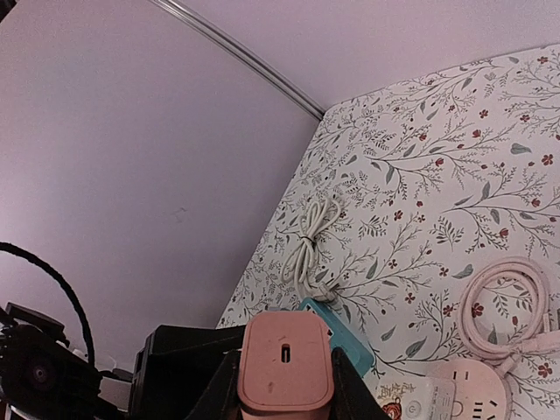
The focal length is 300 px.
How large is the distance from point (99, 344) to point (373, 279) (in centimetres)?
66.0

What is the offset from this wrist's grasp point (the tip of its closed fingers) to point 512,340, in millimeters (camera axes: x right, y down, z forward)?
(226, 77, 119)

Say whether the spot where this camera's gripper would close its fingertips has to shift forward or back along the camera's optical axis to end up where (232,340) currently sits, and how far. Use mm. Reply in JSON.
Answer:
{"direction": "forward", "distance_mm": 35}

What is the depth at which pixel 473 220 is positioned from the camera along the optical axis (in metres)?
0.318

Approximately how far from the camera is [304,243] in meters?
0.550

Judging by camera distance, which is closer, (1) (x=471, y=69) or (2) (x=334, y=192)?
(1) (x=471, y=69)

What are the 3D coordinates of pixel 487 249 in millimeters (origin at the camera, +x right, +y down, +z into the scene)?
(237, 48, 285)

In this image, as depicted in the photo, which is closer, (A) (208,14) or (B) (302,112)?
(A) (208,14)

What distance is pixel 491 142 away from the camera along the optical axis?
338mm

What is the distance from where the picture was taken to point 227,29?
683 mm

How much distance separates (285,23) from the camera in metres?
0.585

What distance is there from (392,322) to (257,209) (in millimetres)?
519

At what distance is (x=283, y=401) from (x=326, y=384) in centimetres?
1.3

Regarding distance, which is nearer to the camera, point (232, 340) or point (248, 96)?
point (232, 340)

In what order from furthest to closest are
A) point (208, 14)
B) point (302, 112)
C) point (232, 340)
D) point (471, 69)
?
point (302, 112) → point (208, 14) → point (471, 69) → point (232, 340)

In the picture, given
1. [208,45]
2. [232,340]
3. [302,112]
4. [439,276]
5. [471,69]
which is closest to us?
[232,340]

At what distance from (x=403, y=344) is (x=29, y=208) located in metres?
0.773

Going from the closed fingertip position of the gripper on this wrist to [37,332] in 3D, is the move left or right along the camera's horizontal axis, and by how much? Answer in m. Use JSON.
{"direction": "left", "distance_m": 0.106}

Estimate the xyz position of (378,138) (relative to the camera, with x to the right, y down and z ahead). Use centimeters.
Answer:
(19.4, -13.9, 56.5)

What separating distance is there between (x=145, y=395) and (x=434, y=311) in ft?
1.020

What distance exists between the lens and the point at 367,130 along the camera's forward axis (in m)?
0.611

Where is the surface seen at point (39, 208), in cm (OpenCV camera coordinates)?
(-55.4, 0.1, 53.2)

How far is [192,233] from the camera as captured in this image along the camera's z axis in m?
0.719

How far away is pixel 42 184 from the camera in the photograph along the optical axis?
53.3cm

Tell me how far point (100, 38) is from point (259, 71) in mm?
444

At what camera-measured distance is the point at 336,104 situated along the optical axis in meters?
0.802

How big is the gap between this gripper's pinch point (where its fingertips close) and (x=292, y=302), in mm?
450
